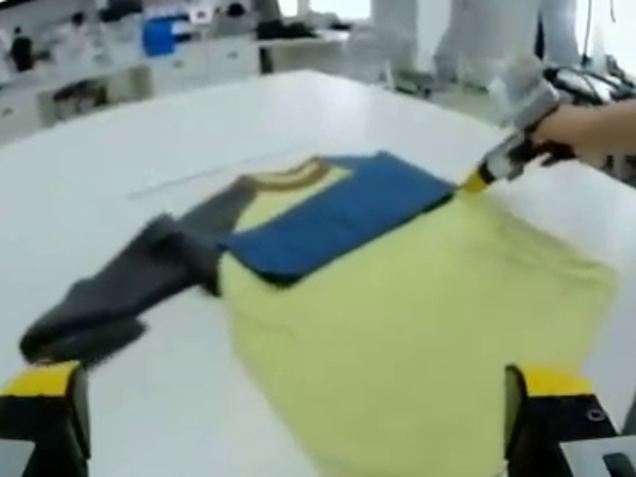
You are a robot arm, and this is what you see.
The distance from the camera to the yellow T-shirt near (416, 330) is 11 in.
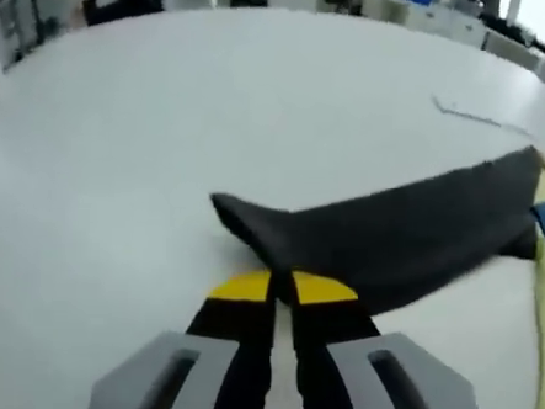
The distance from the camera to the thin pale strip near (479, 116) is 12 in.
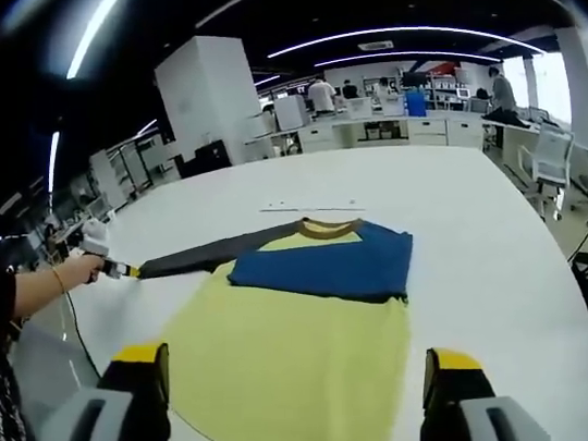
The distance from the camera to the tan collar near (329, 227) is 18 in.
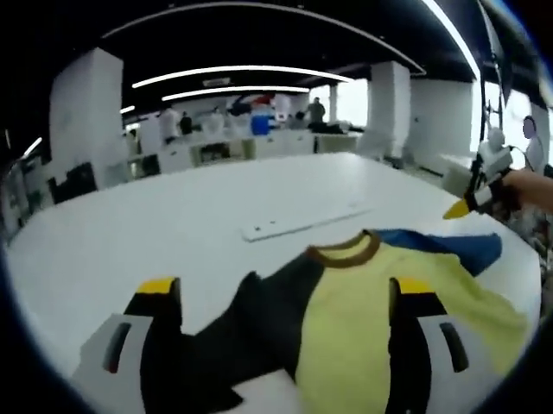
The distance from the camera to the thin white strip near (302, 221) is 14 in.
